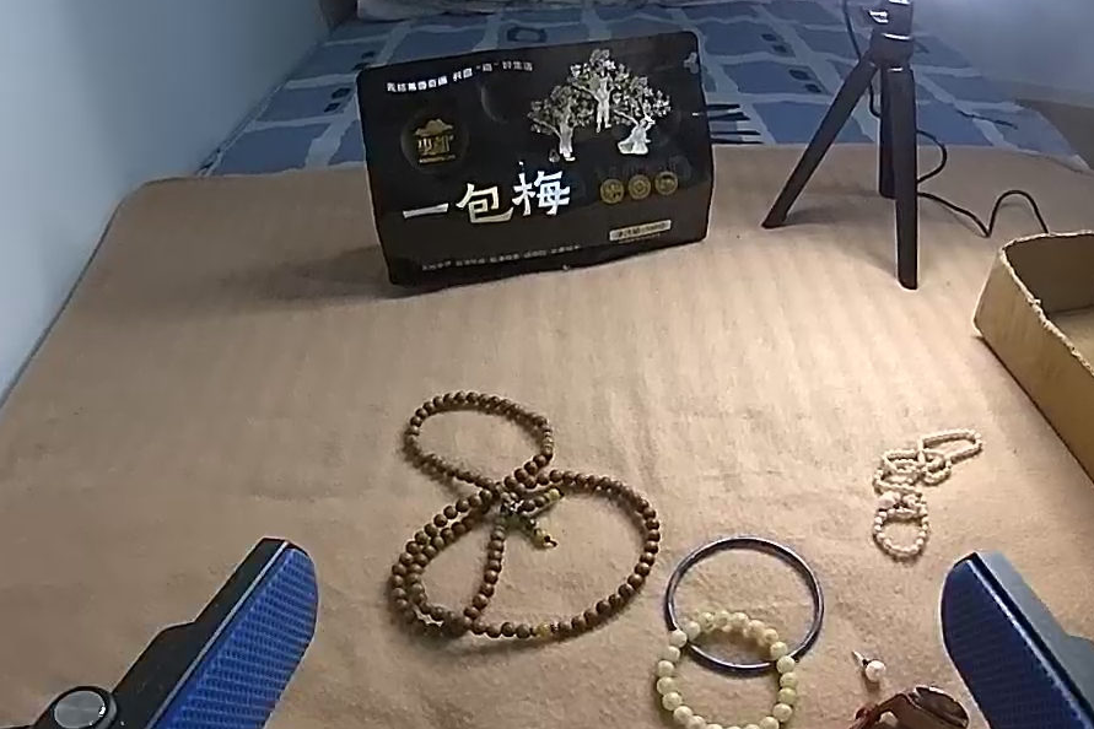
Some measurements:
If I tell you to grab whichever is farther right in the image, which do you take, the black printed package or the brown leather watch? the brown leather watch
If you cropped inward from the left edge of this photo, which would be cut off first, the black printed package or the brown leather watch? the black printed package
